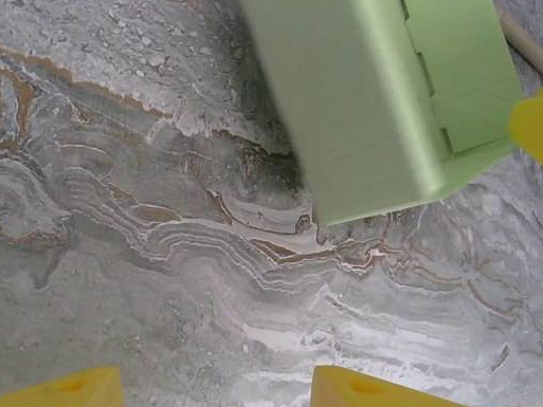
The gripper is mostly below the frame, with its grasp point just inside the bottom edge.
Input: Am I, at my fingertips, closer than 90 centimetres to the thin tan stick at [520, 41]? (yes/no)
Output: yes
